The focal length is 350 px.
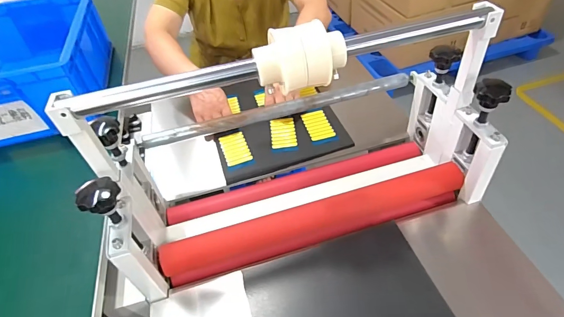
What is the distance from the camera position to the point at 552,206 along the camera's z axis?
1375 mm

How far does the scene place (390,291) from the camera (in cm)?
46.9

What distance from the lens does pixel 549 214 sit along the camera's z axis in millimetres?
1372

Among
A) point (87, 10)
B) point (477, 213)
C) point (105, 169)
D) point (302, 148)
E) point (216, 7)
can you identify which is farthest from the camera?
point (216, 7)

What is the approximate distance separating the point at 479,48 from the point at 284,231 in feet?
1.318

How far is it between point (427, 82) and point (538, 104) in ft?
4.790

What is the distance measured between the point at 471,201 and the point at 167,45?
2.330 ft

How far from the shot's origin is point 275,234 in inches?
22.63

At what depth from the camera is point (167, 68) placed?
78.9cm

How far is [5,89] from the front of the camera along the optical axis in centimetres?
62.6

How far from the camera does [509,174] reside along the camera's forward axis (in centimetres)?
148.5

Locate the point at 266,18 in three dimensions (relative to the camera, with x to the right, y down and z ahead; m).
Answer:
(-0.043, -0.395, 0.992)

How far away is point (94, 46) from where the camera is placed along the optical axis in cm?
85.9

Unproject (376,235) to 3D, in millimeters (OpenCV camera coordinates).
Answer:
(146, 119, 523)

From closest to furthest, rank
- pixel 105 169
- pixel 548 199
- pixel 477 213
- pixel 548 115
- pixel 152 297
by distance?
1. pixel 105 169
2. pixel 152 297
3. pixel 477 213
4. pixel 548 199
5. pixel 548 115

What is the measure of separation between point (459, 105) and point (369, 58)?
4.847ft

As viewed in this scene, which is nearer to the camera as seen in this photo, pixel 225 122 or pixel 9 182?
pixel 225 122

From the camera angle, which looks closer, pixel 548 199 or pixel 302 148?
pixel 302 148

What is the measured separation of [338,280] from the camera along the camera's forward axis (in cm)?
50.0

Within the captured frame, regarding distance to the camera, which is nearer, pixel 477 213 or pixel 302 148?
pixel 477 213

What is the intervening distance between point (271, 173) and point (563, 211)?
1.350m

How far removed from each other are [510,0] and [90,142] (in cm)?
219.6

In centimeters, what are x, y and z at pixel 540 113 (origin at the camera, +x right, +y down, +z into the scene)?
(124.6, -21.5, 161.8)
